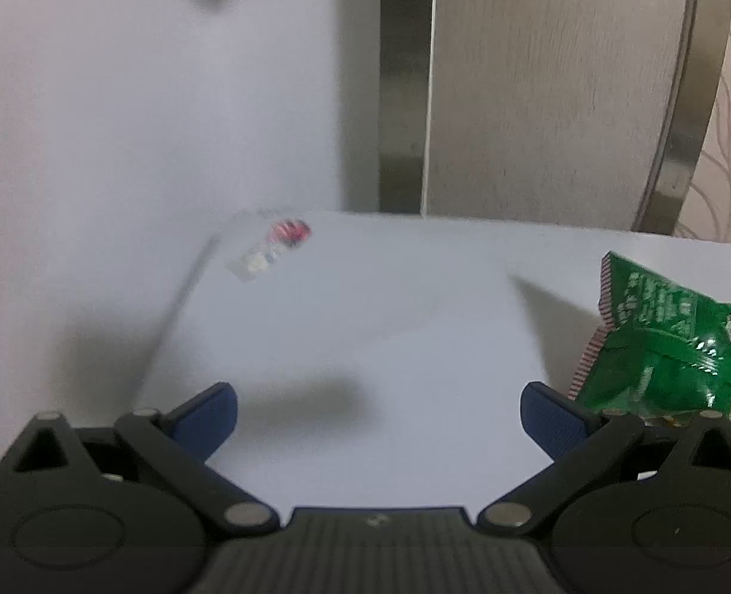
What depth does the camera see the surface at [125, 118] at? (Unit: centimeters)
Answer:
31.1 centimeters
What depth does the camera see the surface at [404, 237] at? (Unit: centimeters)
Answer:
39.8 centimeters
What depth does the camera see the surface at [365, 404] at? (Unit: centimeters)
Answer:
26.5 centimeters
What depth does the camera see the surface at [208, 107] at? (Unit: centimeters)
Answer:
44.8 centimeters
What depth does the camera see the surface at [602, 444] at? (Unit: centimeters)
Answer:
7.9 centimeters
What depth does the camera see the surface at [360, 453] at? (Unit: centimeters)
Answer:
24.1 centimeters
